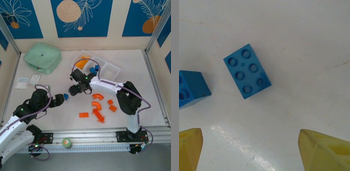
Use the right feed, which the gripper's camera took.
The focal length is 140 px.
For alignment with the longer brick seen at (246, 70), how should the TCP move sideways and vertically in the tool frame? I need it in mm. Digits only. Positive means right and down. -4, -23
What vertical correction in the tool frame aligns the tool tip with the square brick seen at (183, 90)? I need it in mm. Digits only. Count down as positive. -9
Whether the square brick seen at (183, 90) is to the gripper's right. no
